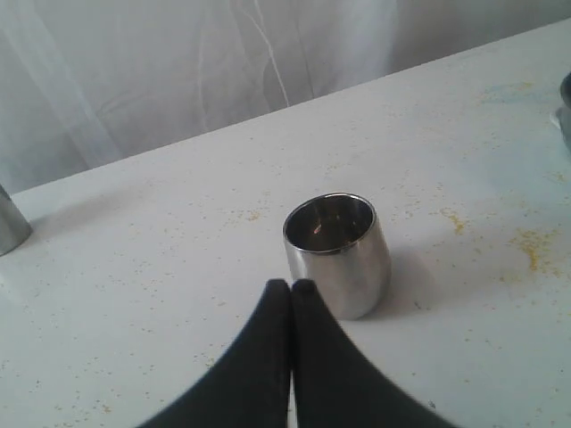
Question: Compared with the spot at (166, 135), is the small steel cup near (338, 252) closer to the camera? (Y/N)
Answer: Y

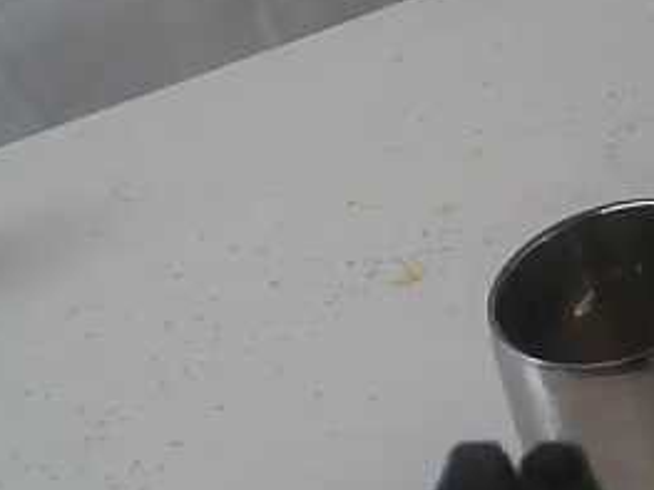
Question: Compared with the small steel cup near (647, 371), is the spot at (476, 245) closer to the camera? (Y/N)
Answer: N

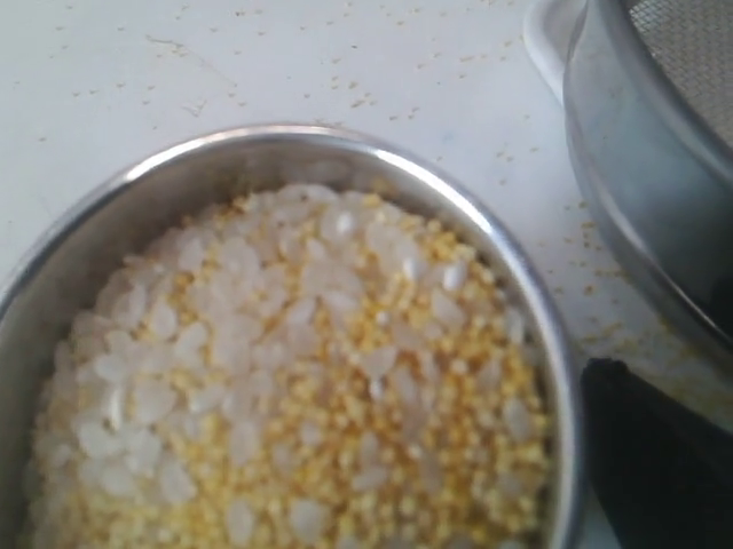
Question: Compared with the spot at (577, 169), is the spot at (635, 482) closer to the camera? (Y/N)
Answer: Y

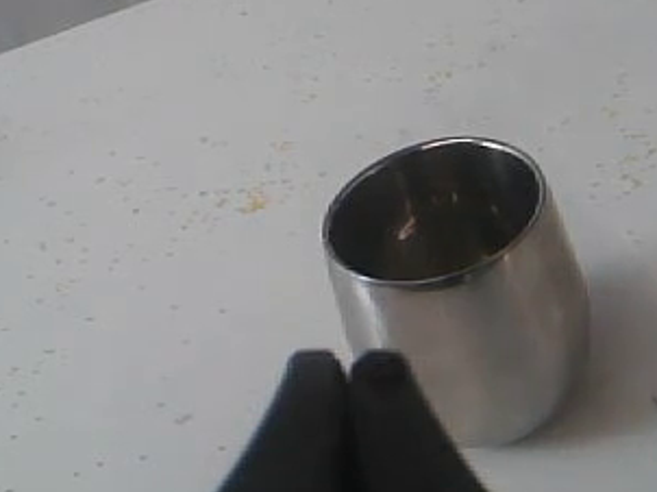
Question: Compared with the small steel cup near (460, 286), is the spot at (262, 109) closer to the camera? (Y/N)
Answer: N

